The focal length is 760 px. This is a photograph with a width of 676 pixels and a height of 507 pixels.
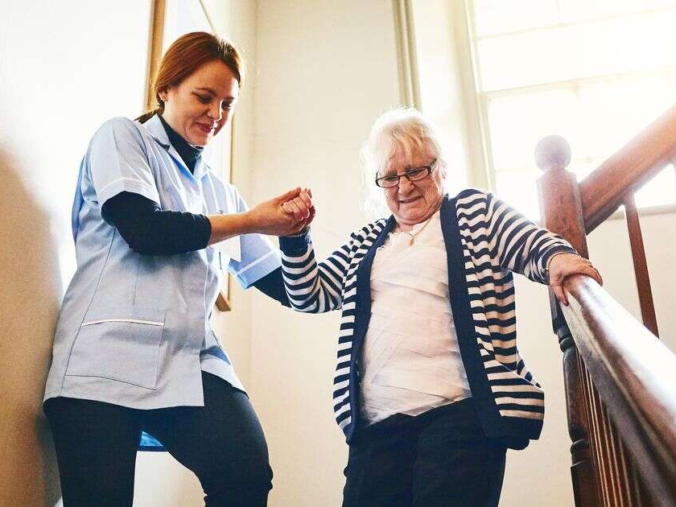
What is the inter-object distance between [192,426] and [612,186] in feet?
3.28

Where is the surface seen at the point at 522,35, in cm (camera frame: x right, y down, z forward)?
(88, -103, 366)

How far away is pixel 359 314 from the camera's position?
1483 mm

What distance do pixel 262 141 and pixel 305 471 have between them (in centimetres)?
137

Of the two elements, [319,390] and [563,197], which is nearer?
[563,197]

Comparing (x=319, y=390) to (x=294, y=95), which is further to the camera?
(x=294, y=95)

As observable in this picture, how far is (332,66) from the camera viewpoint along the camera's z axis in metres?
3.26

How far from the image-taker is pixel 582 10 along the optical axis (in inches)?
143

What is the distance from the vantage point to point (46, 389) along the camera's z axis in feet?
3.95

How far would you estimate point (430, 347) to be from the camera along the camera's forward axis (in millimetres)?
1377

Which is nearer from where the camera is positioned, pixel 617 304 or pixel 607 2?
pixel 617 304

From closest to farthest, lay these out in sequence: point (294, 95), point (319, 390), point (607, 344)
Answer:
point (607, 344) < point (319, 390) < point (294, 95)

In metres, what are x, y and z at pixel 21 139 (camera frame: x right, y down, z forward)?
(-0.57, -0.20, 1.34)

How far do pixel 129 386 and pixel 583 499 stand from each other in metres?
0.77

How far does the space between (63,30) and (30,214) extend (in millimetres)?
426

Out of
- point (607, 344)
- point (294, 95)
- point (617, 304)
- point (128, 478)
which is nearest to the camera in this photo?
point (607, 344)

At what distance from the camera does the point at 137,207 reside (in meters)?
1.23

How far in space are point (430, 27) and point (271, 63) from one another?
74 centimetres

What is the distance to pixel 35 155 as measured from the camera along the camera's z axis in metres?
1.38

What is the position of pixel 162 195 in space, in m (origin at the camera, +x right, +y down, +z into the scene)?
(-0.32, -0.11, 1.38)

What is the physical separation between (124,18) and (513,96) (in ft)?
7.05

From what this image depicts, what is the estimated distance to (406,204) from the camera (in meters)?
1.60

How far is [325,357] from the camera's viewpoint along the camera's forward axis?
277cm
